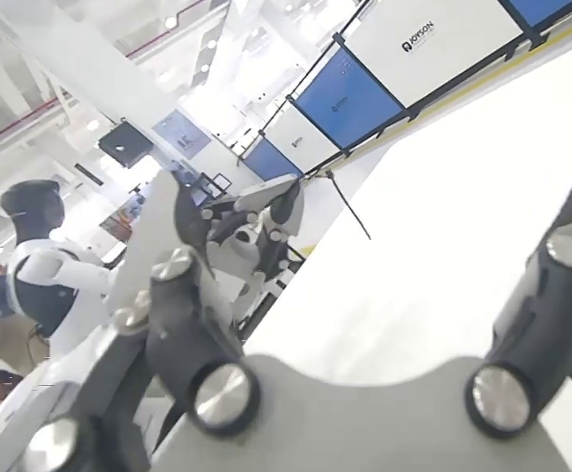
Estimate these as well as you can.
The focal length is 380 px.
(1) I'm trying to figure out if point x=517, y=19 or point x=167, y=25 is closer to the camera. Which? Format: JSON
Solution: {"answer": "point x=517, y=19"}
(2) distance from camera to point x=108, y=108? Report lengths in m. Format: JSON
Solution: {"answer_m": 5.53}
(3) Distance from camera: which is greater, point x=188, y=30 or point x=424, y=355? Format: JSON
Solution: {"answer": "point x=188, y=30"}
(4) Using depth, how far is point x=167, y=25 from point x=237, y=99? Report lengths in m. Format: JSON
Solution: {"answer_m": 2.20}
(5) what depth is point x=280, y=10 at
Report lengths in m. Format: JSON
Solution: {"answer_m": 7.62}
